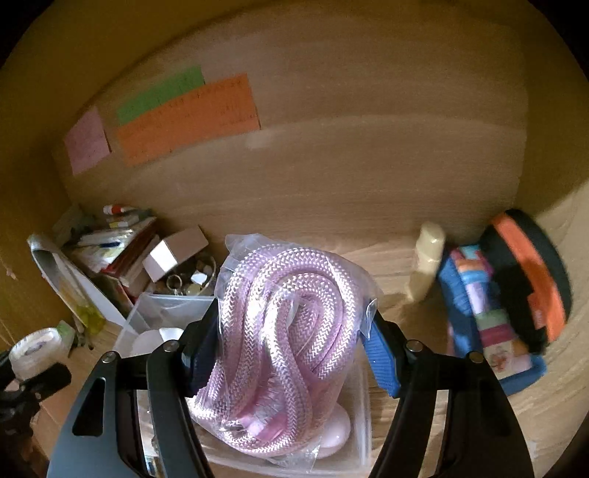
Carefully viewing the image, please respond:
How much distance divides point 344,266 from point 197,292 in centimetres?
21.8

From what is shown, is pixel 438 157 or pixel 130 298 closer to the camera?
pixel 438 157

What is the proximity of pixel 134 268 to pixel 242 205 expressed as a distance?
0.572 ft

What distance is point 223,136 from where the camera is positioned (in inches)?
8.53

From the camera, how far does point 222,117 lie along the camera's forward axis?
20.2cm

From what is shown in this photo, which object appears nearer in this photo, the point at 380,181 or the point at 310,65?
the point at 310,65

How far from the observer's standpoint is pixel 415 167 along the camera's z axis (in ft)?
0.662

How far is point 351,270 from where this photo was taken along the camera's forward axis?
107 millimetres

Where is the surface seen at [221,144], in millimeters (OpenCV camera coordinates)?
(-76, -108, 223)

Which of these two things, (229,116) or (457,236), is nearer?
(229,116)

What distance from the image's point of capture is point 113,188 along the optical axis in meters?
0.278

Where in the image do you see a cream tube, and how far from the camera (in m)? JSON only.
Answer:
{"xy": [427, 257], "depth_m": 0.207}

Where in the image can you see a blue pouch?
[486, 316]

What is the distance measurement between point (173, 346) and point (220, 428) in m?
0.051

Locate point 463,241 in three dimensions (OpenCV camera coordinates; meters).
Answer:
(0.230, -0.003, 0.239)

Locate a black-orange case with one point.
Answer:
[526, 285]

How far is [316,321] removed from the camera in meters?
0.099

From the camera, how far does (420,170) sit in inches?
7.96

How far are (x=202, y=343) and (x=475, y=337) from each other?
0.216 meters

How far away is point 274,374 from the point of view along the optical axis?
8.8 centimetres

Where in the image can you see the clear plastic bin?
(162, 309)
